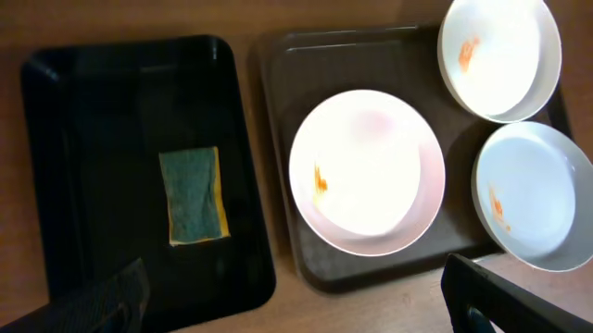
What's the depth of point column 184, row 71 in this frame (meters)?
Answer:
0.327m.
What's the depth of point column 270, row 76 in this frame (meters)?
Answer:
0.347m.
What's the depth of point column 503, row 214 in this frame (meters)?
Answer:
0.382m.
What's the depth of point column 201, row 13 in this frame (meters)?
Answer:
0.340m.
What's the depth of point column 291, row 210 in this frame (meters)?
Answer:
0.333m.
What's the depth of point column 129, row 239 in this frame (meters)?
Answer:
0.299m.
